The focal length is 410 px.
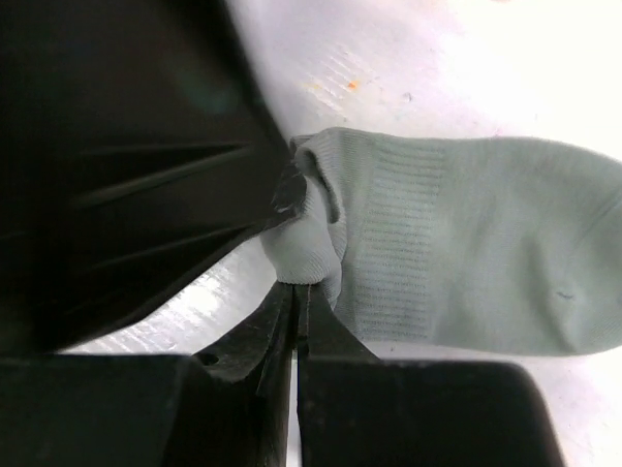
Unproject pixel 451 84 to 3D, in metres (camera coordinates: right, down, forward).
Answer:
(0.054, -0.057, 0.155)

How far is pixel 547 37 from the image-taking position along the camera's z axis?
0.154 metres

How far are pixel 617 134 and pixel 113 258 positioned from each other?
0.179 meters

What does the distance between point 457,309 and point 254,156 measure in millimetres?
96

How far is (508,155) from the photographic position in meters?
0.150

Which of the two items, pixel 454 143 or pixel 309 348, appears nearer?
pixel 309 348

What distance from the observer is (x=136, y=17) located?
0.202 ft

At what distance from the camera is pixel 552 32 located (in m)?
0.154

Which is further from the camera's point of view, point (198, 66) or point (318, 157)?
point (318, 157)

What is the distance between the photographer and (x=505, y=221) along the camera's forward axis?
0.149 metres

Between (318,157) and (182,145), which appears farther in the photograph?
(318,157)

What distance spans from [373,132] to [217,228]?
83 mm

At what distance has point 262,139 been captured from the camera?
4.02 inches

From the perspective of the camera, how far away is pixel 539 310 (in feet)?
0.486

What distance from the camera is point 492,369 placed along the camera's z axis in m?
0.033

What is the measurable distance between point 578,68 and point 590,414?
134mm

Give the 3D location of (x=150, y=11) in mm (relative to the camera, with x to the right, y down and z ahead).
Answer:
(-25, -35, 64)

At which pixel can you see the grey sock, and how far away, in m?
[462,258], 0.150 m
